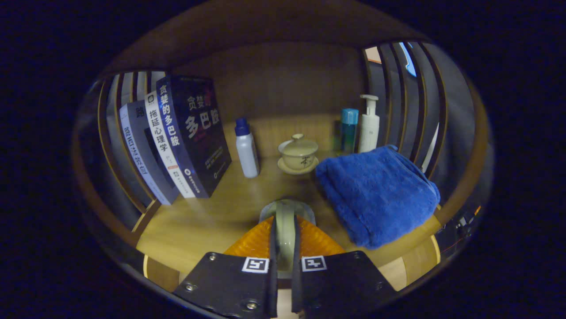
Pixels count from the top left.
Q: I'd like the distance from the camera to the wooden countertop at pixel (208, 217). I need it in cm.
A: 20.3 cm
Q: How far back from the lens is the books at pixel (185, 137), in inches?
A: 7.5 in
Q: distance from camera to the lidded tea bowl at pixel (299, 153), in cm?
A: 26.2 cm
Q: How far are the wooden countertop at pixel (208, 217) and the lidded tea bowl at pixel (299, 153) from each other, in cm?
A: 20.8 cm
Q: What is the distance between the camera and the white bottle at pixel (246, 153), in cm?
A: 27.1 cm
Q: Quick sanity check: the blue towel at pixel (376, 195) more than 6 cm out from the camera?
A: yep
